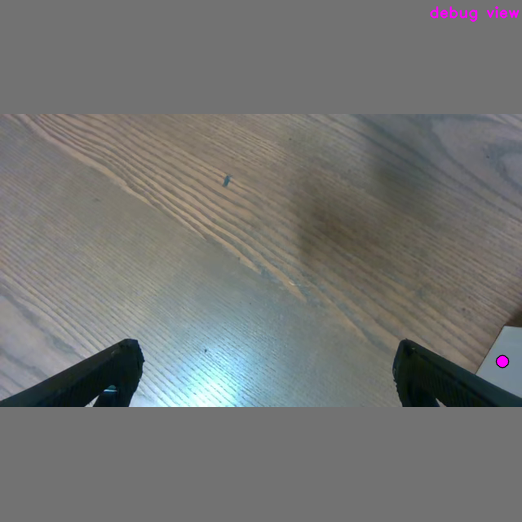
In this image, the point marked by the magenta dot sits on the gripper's right.
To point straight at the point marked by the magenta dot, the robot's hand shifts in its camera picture down.
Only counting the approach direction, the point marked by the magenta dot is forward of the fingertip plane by 4.7 inches.
